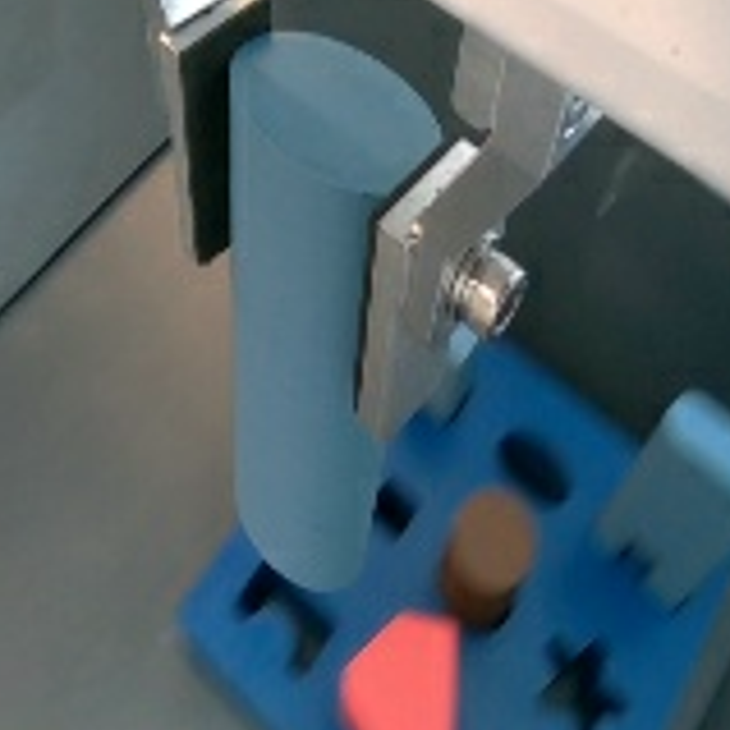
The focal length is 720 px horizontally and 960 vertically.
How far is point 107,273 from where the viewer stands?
0.537m

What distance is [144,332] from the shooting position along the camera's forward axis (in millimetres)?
517

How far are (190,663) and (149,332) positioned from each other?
19.0cm

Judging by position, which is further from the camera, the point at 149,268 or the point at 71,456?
the point at 149,268

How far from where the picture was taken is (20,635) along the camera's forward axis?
421 mm

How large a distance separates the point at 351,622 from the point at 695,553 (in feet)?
0.570

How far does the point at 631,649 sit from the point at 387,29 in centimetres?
31.9

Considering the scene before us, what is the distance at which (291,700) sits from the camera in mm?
371

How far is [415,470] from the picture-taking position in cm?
43.1

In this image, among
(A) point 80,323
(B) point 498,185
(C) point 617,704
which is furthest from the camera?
(A) point 80,323

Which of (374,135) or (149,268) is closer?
(374,135)

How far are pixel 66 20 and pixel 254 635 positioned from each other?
0.389 m

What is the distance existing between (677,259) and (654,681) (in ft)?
0.573

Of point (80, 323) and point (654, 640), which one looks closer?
point (654, 640)

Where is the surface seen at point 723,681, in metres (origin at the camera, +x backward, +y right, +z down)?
(-0.442, 0.211, 0.142)

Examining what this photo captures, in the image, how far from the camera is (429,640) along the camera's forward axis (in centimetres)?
34.0

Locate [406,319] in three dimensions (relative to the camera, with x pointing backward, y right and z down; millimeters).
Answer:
(-120, 6, -5)

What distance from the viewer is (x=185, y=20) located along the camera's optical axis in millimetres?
130

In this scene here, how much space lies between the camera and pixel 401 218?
113 millimetres

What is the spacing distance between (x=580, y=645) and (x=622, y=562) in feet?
0.150

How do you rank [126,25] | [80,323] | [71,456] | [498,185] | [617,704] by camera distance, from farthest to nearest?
[126,25] > [80,323] > [71,456] > [617,704] > [498,185]

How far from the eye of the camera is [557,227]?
1.531 ft

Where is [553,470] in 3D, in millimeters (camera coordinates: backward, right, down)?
(-451, 113, 49)
